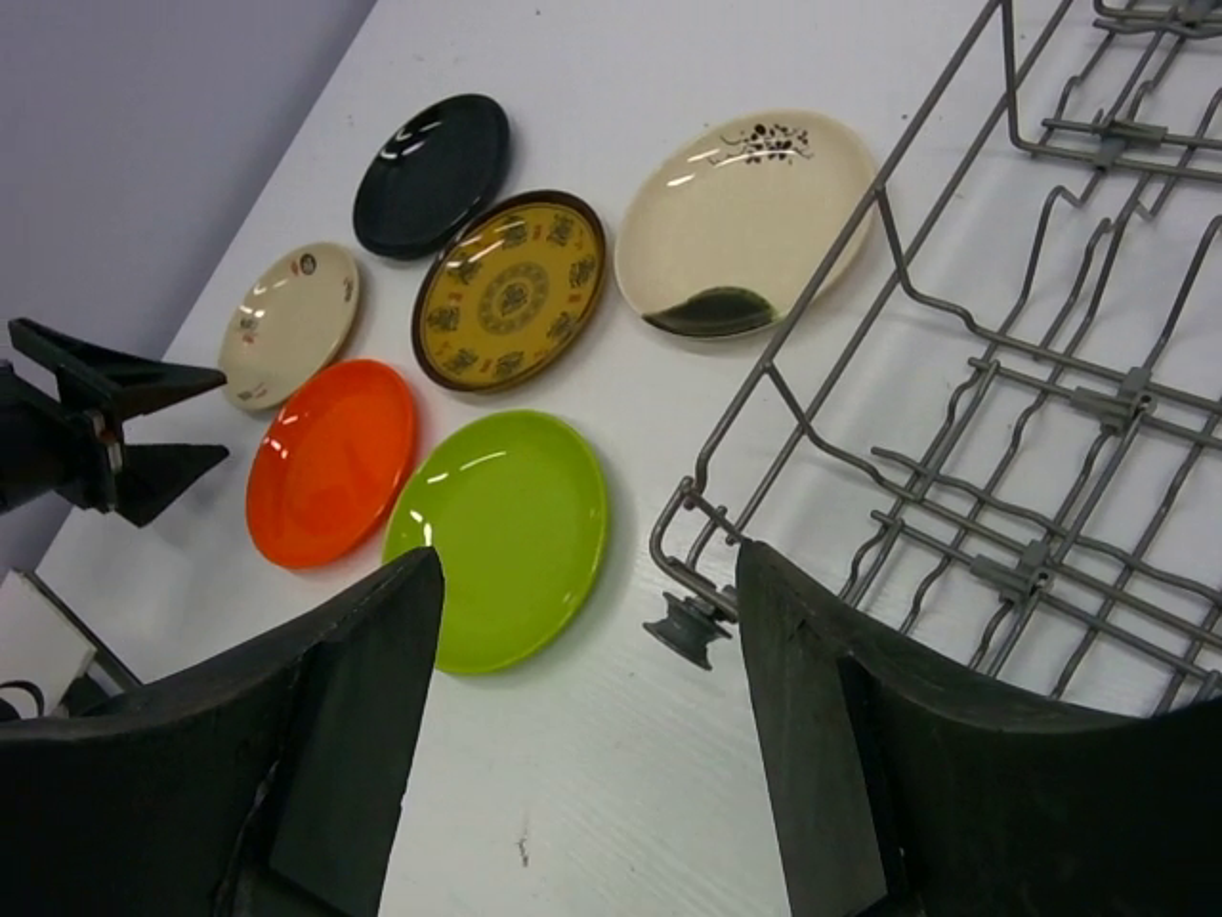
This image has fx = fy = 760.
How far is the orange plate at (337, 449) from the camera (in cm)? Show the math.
Real size ≈ 14.8 cm
Edge pixels: (281, 564), (381, 364)
Size in pixels = √((381 - 281)² + (564 - 364)²) = 224 px
Depth = focal length · real size / size in pixels = 760 · 14.8 / 224 = 50.2 cm
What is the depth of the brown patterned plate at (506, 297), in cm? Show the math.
Real size ≈ 14.8 cm
Edge pixels: (429, 375), (592, 212)
Size in pixels = √((592 - 429)² + (375 - 212)²) = 231 px
Depth = focal length · real size / size in pixels = 760 · 14.8 / 231 = 48.7 cm
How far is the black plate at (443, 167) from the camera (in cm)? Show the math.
Real size ≈ 14.7 cm
Edge pixels: (360, 242), (503, 112)
Size in pixels = √((503 - 360)² + (242 - 112)²) = 193 px
Depth = focal length · real size / size in pixels = 760 · 14.7 / 193 = 57.9 cm
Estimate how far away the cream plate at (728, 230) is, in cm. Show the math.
Real size ≈ 14.9 cm
Edge pixels: (665, 329), (802, 111)
Size in pixels = √((802 - 665)² + (329 - 111)²) = 257 px
Depth = focal length · real size / size in pixels = 760 · 14.9 / 257 = 44.1 cm
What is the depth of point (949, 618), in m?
0.304
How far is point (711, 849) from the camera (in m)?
0.314
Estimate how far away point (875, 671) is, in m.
0.083
